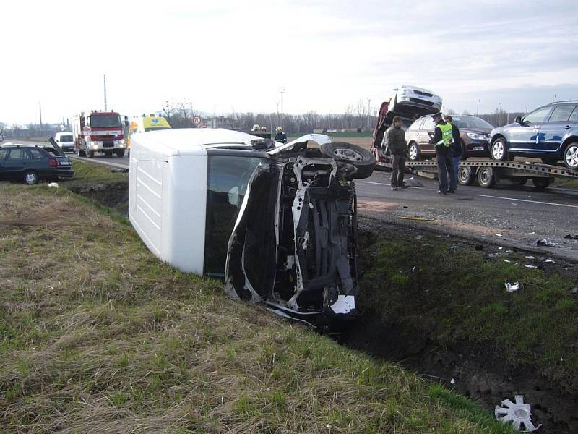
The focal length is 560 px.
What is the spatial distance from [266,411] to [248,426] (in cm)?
21

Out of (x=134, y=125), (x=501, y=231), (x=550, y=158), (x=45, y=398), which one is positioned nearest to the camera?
(x=45, y=398)

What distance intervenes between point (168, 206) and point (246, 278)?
4.29 feet

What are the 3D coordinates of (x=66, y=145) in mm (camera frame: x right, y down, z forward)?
(-18396, -5933, 46031)

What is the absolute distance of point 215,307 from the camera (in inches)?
218

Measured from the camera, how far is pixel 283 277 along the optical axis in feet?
20.1

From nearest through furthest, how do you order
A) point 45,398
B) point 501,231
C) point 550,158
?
point 45,398 → point 501,231 → point 550,158

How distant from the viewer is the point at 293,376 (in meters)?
3.97

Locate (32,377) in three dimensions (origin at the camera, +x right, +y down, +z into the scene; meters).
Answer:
(-1.73, 1.08, 3.76)

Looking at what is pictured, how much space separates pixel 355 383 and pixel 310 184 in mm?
2478

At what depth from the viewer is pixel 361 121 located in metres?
73.3

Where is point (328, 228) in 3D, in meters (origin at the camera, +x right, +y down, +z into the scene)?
(0.41, 0.12, 5.83)

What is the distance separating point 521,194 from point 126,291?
10.2 m

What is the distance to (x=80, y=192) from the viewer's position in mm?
16500

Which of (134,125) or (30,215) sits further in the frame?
(134,125)

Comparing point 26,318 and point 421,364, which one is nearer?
point 26,318

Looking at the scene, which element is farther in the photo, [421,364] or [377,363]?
[421,364]

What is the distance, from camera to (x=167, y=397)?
12.0 feet

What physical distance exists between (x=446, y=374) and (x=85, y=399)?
3.56m

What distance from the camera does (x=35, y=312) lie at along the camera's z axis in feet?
16.6

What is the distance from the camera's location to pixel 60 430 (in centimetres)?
326

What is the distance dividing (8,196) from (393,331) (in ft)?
35.6

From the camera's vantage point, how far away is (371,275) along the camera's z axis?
7398 mm
